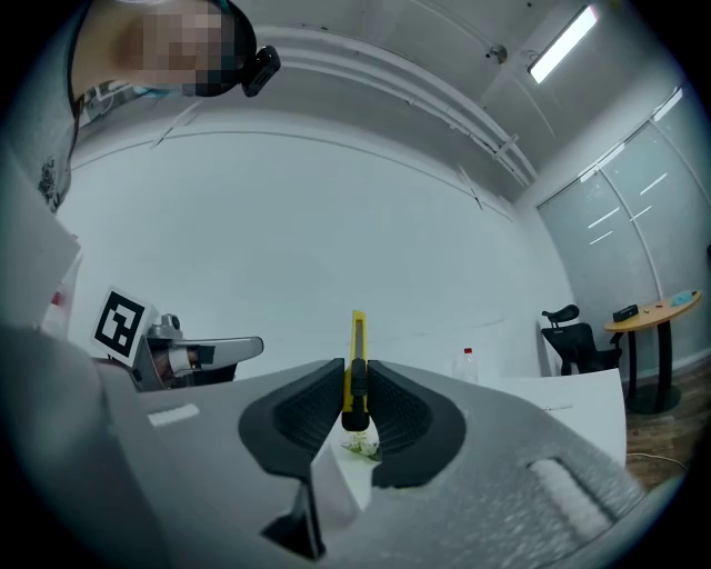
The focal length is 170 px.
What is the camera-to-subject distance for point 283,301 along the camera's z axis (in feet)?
1.60

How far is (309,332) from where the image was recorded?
0.48 metres

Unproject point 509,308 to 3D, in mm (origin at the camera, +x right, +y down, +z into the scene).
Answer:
(1020, 177, 886)

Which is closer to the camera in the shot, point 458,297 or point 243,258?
point 243,258

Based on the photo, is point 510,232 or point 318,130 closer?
point 318,130

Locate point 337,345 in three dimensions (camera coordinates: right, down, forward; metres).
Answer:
(-0.060, 0.194, 0.495)

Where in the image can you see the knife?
(357, 339)

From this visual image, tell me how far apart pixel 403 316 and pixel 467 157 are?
253.6 centimetres

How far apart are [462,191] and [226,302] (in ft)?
5.61

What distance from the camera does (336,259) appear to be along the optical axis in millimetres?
594

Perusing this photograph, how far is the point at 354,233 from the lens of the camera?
0.66 metres

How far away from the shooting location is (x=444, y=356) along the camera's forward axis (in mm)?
605

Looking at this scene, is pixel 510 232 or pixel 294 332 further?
pixel 510 232

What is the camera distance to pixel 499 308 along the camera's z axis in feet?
2.75

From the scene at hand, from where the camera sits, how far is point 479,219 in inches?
43.92

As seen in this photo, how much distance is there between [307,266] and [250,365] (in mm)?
350

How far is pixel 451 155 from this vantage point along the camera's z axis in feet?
4.96

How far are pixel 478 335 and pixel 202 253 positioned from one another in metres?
1.20
